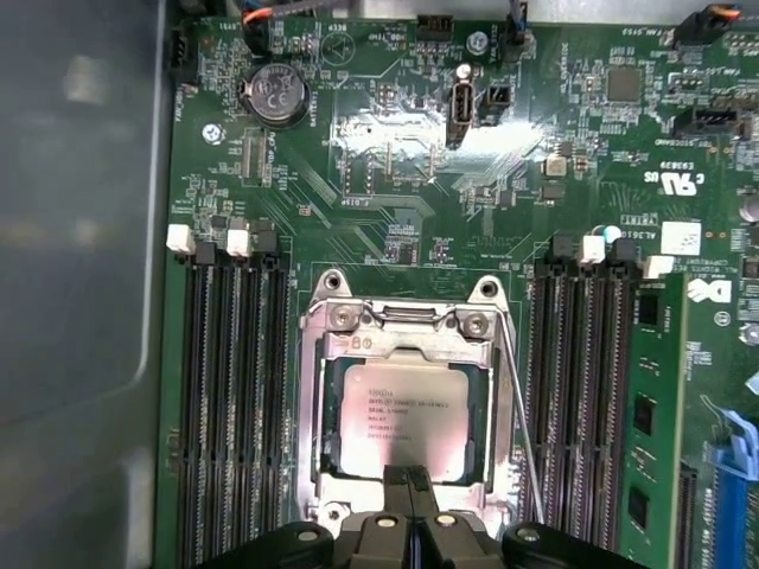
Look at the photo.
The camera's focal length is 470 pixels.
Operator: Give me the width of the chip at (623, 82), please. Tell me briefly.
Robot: The chip at (623, 82): about 0.4 inches.
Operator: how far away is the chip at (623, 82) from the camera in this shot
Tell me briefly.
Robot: 6.5 inches, roughly.
